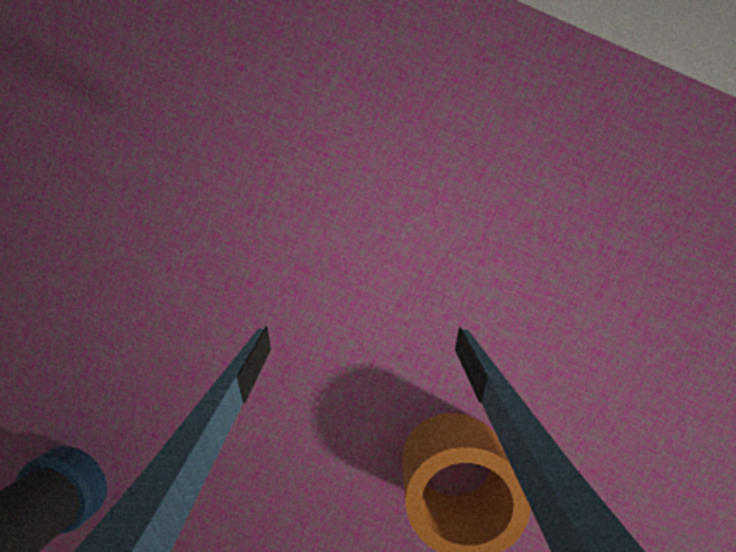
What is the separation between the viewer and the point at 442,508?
26.1 centimetres

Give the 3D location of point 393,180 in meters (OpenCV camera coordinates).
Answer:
(0.024, -0.090, 0.254)

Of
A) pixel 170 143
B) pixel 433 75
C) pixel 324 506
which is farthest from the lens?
pixel 324 506

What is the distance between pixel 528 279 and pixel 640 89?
0.186m

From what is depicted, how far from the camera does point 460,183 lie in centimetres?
25.0

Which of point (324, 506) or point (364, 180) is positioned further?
point (324, 506)

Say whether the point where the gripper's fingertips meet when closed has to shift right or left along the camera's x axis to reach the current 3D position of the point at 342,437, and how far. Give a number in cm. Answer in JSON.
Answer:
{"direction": "left", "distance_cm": 2.4}

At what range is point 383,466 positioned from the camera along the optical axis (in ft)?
0.920

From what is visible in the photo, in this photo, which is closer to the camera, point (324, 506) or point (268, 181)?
point (268, 181)

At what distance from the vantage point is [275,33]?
0.818 feet

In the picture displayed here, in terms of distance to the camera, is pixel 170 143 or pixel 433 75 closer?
pixel 433 75

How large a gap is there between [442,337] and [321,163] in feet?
0.671

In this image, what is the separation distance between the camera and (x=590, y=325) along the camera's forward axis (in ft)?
0.830

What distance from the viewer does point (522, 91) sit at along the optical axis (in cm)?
23.9

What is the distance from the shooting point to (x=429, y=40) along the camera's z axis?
0.241 m

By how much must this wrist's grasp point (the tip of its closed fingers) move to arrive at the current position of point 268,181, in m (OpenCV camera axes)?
(-0.095, -0.121, 0.137)

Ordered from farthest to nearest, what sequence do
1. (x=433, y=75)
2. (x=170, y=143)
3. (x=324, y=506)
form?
1. (x=324, y=506)
2. (x=170, y=143)
3. (x=433, y=75)

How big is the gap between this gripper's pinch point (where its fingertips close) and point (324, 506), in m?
0.277

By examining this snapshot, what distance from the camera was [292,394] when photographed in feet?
0.919

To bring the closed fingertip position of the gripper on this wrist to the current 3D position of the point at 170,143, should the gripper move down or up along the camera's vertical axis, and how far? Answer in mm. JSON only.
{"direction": "up", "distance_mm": 160}

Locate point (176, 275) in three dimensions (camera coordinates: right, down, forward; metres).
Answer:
(-0.198, -0.001, 0.278)

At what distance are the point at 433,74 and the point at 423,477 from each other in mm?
353

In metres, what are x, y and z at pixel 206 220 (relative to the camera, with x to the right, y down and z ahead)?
(-0.162, -0.056, 0.270)

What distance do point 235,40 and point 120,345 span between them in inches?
12.98

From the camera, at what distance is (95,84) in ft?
0.871

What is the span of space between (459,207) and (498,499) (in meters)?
0.272

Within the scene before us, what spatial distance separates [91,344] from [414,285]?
352 mm
